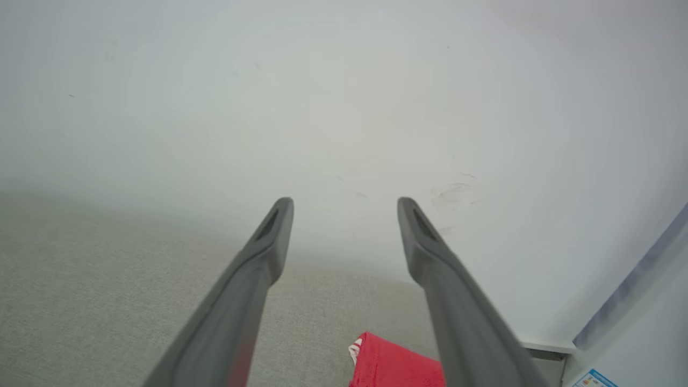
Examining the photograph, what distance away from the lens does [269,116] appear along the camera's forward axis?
1.719 ft

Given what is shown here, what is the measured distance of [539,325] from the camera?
702 mm

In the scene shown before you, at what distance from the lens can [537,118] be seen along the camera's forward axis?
0.491 metres

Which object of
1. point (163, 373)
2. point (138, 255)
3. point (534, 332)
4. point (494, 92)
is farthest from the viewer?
point (534, 332)

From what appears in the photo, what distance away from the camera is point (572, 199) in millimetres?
550

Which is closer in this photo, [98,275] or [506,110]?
[98,275]

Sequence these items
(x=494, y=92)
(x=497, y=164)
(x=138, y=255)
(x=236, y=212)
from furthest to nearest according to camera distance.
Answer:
(x=236, y=212) → (x=497, y=164) → (x=494, y=92) → (x=138, y=255)

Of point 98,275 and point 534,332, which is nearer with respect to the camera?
point 98,275

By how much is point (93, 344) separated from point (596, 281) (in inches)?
38.80

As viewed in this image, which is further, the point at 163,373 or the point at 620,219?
the point at 620,219

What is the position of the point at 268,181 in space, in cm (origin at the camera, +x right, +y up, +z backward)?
(-16.1, 1.9, -57.9)

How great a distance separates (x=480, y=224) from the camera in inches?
23.13

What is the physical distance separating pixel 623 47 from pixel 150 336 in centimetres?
83.3

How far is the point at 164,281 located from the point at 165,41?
1.426ft

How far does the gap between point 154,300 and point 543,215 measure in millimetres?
730

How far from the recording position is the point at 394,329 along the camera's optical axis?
1.167 feet

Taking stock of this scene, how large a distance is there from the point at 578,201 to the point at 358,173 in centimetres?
48.4

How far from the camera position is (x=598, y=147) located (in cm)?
50.3

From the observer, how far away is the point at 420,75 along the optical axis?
47.7 centimetres

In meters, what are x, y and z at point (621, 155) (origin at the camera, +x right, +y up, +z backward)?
(0.571, 0.069, -0.506)

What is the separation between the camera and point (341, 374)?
285mm

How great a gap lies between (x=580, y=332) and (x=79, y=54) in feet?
4.615

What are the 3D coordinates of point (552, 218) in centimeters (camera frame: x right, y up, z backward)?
(47.4, -6.5, -57.2)
